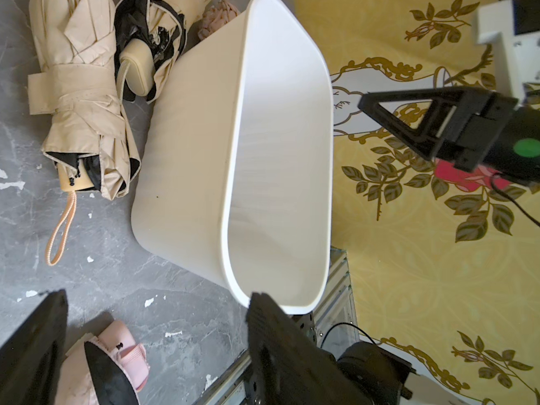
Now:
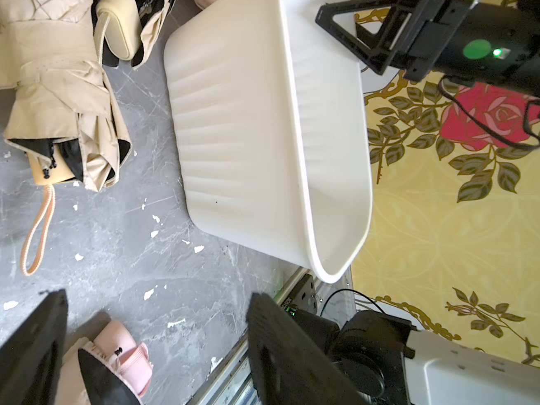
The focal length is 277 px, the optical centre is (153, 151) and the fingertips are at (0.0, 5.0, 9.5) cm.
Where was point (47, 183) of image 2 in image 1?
[71, 190]
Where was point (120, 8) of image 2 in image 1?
[138, 56]
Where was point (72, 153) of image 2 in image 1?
[93, 166]
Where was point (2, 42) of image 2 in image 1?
[46, 78]
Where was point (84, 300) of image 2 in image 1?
[92, 298]
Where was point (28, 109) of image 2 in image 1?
[62, 130]
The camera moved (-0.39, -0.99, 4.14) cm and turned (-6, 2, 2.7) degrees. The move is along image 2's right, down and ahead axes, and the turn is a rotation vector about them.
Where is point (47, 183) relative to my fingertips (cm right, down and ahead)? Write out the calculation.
In image 1: (71, 190)
Lens distortion: small
With the camera's turn undone = (71, 190) rotated by (6, -2, -2.7) degrees = (62, 165)
Shift in y = 165 - 183 = -18 px
Pixels from centre = 165 - 151 = 14 px
Depth = (focal length × move down - pixels from centre × move ahead) / shift = (277 × (-0.99) - 14 × 4.14) / (-18) = (-274.23 - 57.96) / (-18) = -332.19 / (-18) = 18.5 cm
Right of the camera = (x - centre x) × depth / focal length = (47 - 153) × 18.5 / 277 = -7.1 cm
Down from the camera = (y - centre y) × depth / focal length = (183 - 151) × 18.5 / 277 = 2.1 cm
From the fingertips = (right, down, depth) - fingertips = (-7.1, 2.1, 18.5) - (0.0, 5.0, 9.5) = (-7.1, -2.9, 9.0) cm
Would the fingertips close on that exact spot? no
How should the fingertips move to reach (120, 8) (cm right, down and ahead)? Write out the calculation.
In image 1: (138, 56)
Lens distortion: small, but non-square pixels can throw off triangulation
Estimated depth ≈ 21.1 cm
Right of the camera ≈ -2.5 cm
Down from the camera ≈ -10.2 cm
From the fingertips = (right, down, depth) - fingertips = (-2.5, -10.2, 21.1) - (0.0, 5.0, 9.5) = (-2.5, -15.2, 11.6) cm
Would the fingertips close on that exact spot? no
